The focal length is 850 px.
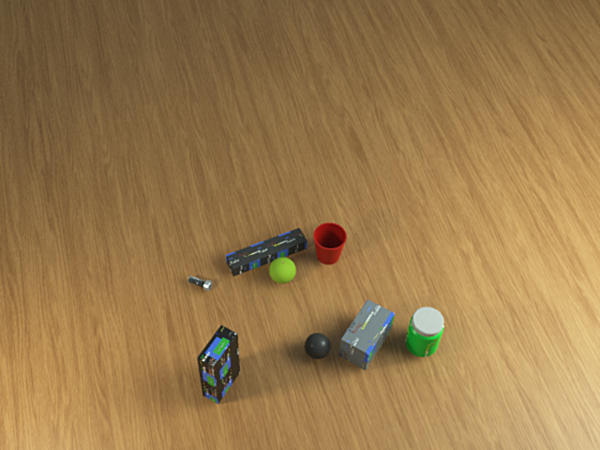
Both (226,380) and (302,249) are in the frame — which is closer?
(226,380)

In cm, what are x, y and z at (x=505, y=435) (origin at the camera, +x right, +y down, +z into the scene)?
(42.3, 43.3, 175.1)

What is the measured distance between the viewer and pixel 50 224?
2039 millimetres

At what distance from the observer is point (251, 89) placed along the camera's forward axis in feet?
7.646

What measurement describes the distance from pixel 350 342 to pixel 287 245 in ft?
1.018

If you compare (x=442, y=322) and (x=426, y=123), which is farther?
(x=426, y=123)

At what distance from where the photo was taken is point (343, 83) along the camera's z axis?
2353mm

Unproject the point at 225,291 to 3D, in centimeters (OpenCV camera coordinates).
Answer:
(-17.0, 15.1, 194.1)

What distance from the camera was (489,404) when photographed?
5.876 feet

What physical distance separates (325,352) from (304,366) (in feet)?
0.200

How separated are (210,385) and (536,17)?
60.54 inches

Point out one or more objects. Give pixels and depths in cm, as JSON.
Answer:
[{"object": "cup", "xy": [329, 242], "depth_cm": 200.8}, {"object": "box", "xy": [266, 251], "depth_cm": 196.9}]

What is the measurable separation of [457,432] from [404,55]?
1.134m

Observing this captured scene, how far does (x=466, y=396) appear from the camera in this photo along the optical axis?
1.801m

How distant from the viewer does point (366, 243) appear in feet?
6.665

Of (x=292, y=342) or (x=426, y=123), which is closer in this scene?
(x=292, y=342)

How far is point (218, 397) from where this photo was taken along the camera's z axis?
5.759 feet

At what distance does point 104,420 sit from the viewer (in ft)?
5.729
